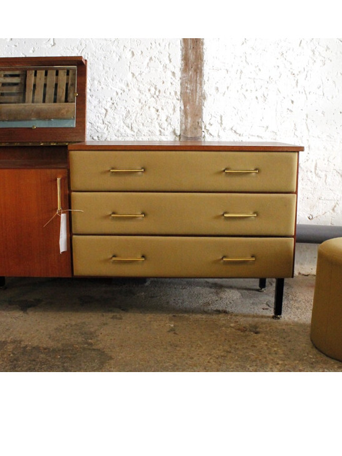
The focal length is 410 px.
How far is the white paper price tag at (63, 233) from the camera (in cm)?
219.9
